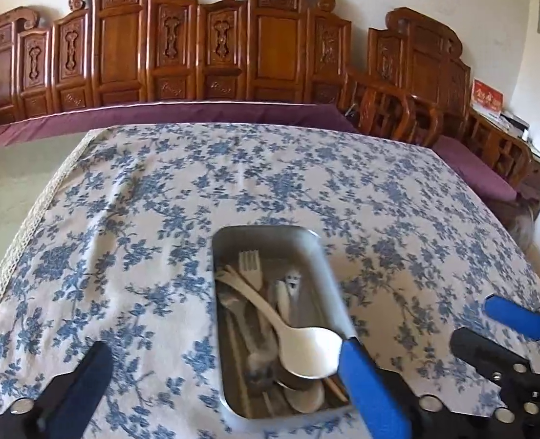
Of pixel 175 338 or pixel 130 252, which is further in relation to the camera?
pixel 130 252

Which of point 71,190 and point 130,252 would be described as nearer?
point 130,252

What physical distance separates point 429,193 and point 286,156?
32.9 centimetres

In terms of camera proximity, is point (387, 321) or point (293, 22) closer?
point (387, 321)

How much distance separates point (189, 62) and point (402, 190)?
3.498ft

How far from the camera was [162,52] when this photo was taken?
113.7 cm

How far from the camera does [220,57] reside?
3.925ft

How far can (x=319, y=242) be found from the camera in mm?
336

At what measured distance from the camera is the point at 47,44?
0.976 meters

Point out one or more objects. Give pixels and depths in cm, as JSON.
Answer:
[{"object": "pale fork", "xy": [250, 265], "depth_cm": 34.2}, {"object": "white spoon", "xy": [306, 348], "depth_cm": 25.3}, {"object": "metal tray", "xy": [325, 265], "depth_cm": 31.3}]

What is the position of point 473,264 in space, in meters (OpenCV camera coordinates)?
(0.365, 0.063, 0.441)

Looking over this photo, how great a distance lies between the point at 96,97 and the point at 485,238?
1521 mm

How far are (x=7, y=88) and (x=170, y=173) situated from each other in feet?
4.602

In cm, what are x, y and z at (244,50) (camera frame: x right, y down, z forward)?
(-8.8, -76.4, 119.9)

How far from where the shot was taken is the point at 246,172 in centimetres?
53.8

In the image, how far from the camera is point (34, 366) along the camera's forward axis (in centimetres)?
20.6

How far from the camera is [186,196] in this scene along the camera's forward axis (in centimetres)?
46.1

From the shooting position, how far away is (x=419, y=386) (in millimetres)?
260
